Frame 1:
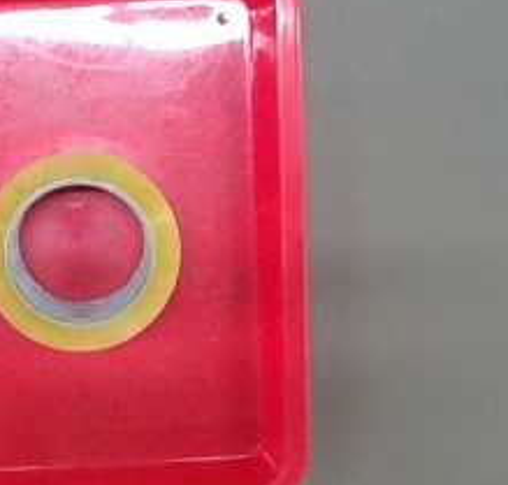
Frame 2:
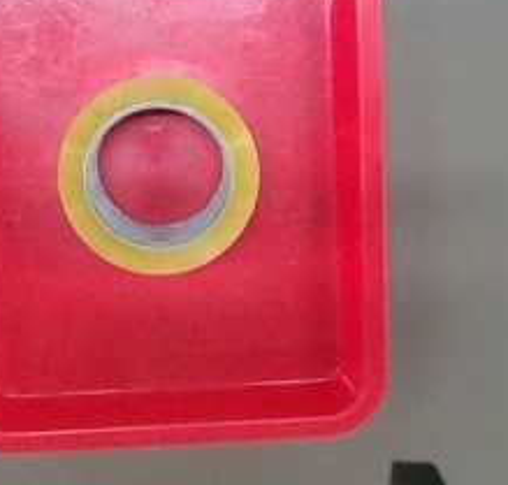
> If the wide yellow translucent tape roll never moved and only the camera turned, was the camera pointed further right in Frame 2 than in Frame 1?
no
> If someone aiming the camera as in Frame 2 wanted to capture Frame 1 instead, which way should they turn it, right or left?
right
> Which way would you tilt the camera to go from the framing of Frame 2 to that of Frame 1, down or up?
up
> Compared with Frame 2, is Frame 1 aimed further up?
yes
